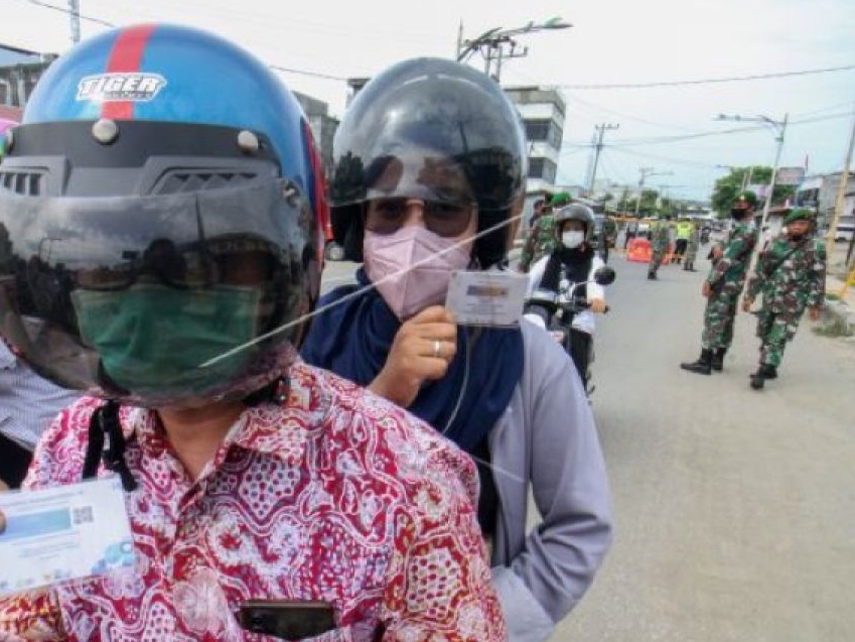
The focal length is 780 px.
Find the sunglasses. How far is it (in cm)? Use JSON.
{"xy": [431, 216], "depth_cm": 90.0}
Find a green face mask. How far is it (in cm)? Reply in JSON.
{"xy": [168, 337], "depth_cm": 52.5}
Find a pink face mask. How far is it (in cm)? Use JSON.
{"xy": [417, 277], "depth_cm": 88.6}
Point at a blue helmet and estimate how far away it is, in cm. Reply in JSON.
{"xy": [155, 221], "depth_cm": 51.4}
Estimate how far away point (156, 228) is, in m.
0.514
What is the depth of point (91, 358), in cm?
53.8
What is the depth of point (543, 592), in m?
0.851
